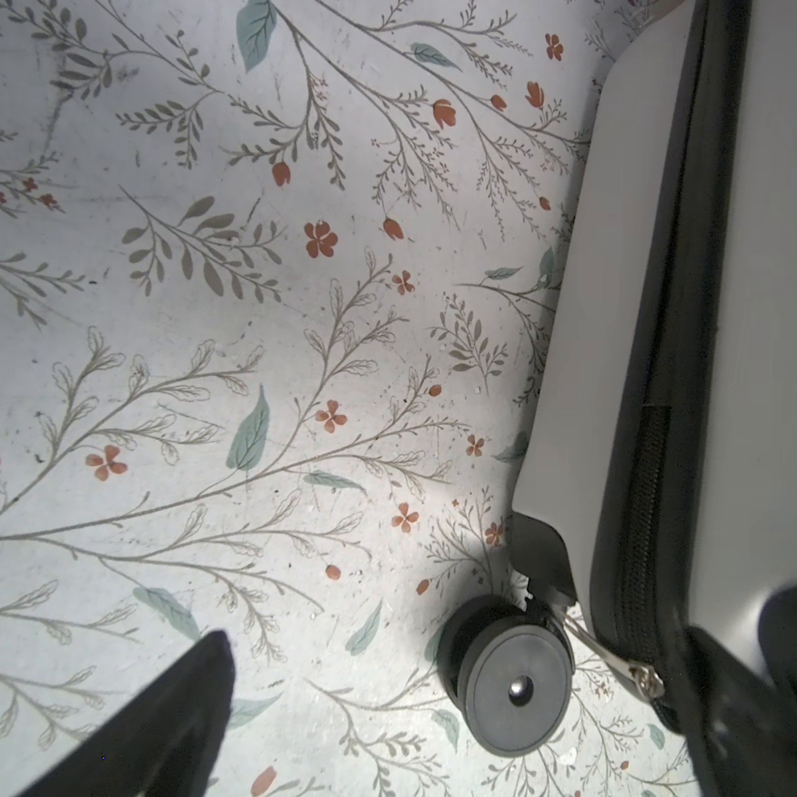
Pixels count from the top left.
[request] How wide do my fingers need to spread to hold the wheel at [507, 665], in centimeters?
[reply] 6 centimeters
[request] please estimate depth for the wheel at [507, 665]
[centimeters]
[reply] 21 centimeters
